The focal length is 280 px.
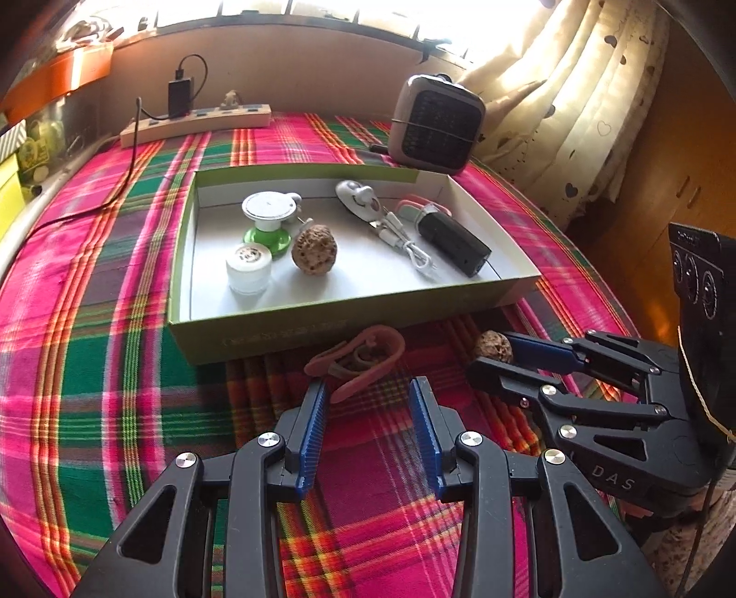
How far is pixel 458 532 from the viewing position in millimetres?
100

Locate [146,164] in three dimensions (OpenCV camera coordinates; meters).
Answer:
(-0.267, -0.179, 0.228)

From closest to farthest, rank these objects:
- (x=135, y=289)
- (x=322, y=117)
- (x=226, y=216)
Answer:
(x=135, y=289), (x=226, y=216), (x=322, y=117)

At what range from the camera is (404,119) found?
0.289m

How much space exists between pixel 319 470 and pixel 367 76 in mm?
657

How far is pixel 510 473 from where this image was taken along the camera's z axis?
0.064 meters

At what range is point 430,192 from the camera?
272mm

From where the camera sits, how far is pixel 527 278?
18.0 centimetres

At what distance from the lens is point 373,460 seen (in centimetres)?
11.7

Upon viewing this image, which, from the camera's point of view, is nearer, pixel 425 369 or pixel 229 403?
pixel 229 403

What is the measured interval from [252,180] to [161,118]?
0.322 m

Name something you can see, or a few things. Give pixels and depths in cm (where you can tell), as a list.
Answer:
- dotted curtain (575, 115)
- pink clip (357, 357): 13.4 cm

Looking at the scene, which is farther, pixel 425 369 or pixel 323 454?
pixel 425 369

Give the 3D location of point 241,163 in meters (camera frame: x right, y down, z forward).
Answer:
(-0.136, -0.162, 0.254)

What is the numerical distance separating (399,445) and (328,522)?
0.050 metres

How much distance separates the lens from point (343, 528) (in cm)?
9.4

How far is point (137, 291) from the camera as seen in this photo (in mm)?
135

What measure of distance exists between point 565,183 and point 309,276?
931 millimetres
